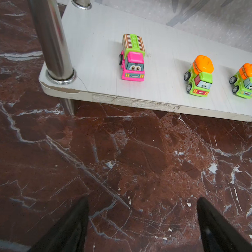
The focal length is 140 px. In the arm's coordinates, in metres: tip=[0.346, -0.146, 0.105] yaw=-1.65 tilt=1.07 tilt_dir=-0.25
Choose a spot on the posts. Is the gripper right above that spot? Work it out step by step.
Posts: at (50, 39)
Spot straight below the gripper: (119, 214)
Offset right in the picture ~ -0.088 m
Offset up in the picture ~ 0.114 m
Picture right, in the arm's axes = (cos(yaw), sin(yaw)) = (cos(-1.65), sin(-1.65)) = (-0.079, -0.997)
Picture up, in the arm's axes = (-sin(yaw), cos(yaw)) = (0.997, -0.079)
Move = offset right * picture right + offset up * picture up = -0.088 * (-0.079, -0.997) + 0.114 * (0.997, -0.079) = (0.121, 0.079) m
Target = tip + move = (0.346, -0.146) + (0.121, 0.079) = (0.467, -0.067) m
Distance to move = sqrt(0.121**2 + 0.079**2) = 0.145 m
Lined up (within 0.02 m)? 0.145 >= 0.02, so no
